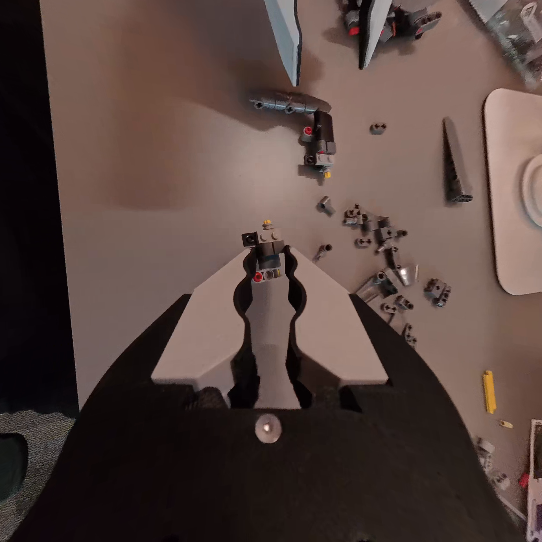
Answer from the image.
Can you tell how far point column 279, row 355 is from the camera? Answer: 181 mm.
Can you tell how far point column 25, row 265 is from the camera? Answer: 171 mm.
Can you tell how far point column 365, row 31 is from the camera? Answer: 139 mm.
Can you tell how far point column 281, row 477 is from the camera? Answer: 43 mm.
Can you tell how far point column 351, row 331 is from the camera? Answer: 78 mm.
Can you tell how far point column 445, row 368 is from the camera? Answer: 225 mm.
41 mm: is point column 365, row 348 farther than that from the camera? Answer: Yes.
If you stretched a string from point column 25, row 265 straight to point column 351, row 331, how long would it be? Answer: 234 mm.
